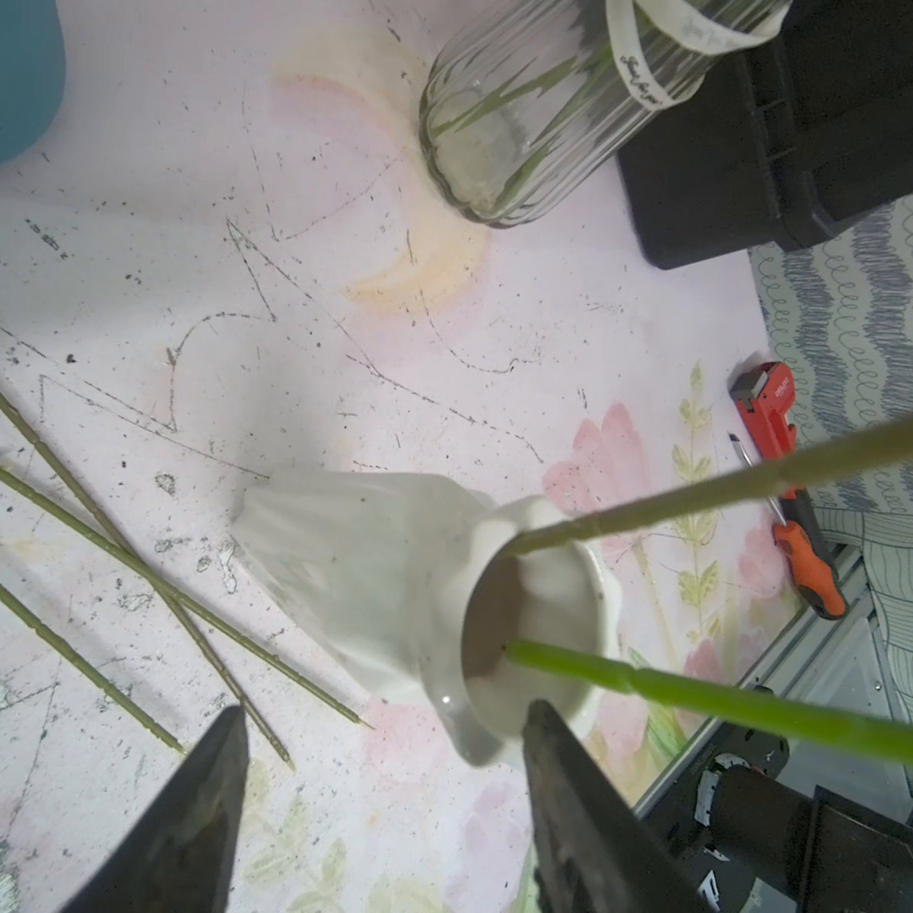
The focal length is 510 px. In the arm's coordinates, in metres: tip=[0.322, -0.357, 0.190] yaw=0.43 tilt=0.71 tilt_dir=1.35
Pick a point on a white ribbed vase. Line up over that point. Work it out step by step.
White ribbed vase: pixel (363, 584)
Where the gripper would land: (221, 583)
Error right in the picture ≈ 0.006 m
Error up in the picture ≈ 0.021 m
Picture right, in the arm's axes = (cos(yaw), sin(yaw)) = (cos(0.43), sin(0.43)) = (0.909, 0.417)
Picture up, in the arm's axes = (-sin(yaw), cos(yaw)) = (-0.417, 0.909)
Move = error right × picture right + error up × picture up = 0.006 × (0.909, 0.417) + 0.021 × (-0.417, 0.909) = (-0.003, 0.022) m
Goal = tip + move = (0.322, -0.357) + (-0.003, 0.022) = (0.319, -0.335) m
Distance to move = √((-0.003)² + 0.022²) = 0.022 m
Lined up to begin with (within 0.02 m)? 0.022 ≥ 0.02, so no
